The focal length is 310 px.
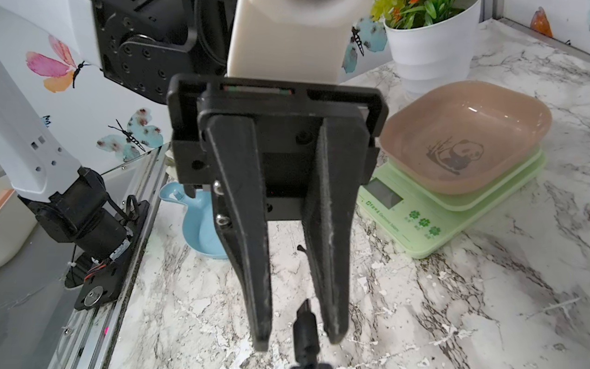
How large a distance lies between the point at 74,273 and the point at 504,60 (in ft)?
2.505

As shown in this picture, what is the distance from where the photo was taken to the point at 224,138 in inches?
4.34

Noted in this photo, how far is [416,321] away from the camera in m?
0.274

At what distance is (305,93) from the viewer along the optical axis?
14.0cm

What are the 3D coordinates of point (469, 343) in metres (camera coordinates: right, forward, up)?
(0.144, 0.246, -0.122)

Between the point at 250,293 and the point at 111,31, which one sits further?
the point at 111,31

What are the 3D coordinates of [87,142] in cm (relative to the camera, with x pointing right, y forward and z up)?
(-47.3, 73.3, 8.7)

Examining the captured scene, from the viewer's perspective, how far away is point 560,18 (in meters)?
0.502

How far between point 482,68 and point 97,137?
786 mm

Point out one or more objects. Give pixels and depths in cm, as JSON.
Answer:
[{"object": "scale", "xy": [423, 215], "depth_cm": 32.6}, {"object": "plant pot", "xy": [432, 52], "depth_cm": 42.9}]

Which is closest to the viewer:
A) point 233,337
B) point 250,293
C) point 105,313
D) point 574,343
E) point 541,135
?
point 250,293

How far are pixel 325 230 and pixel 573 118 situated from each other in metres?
0.410

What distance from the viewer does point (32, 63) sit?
63.1cm

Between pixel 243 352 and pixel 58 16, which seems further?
pixel 243 352

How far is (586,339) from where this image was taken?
22.0 cm

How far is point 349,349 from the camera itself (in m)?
0.278

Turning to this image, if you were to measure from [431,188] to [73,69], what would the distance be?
0.706 metres

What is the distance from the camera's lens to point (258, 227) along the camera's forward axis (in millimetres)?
103
